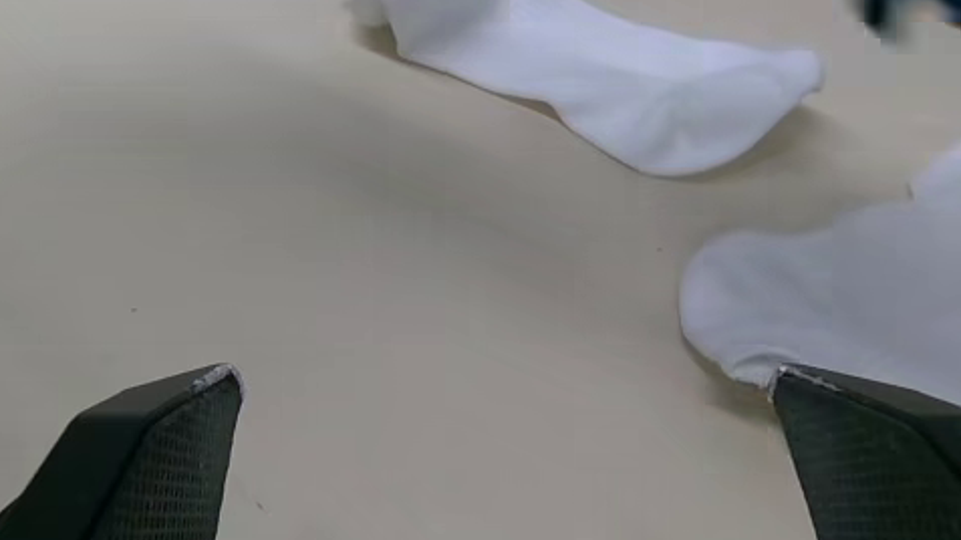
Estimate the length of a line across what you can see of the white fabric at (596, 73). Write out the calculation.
Real span ≈ 17.5 cm
Edges: (351, 4), (772, 124)
Apparent span = √((772 − 351)² + (124 − 4)²) = 438 px
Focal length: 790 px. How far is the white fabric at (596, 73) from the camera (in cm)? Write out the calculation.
Distance from the camera = focal length × real span / apparent span = 790 × 17.5 / 438 = 31.6 cm
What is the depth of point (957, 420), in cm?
7.4
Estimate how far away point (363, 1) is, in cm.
32.3
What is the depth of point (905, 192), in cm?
28.2
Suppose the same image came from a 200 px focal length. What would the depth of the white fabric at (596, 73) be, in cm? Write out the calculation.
Distance from the camera = focal length × real span / apparent span = 200 × 17.5 / 438 = 8.0 cm
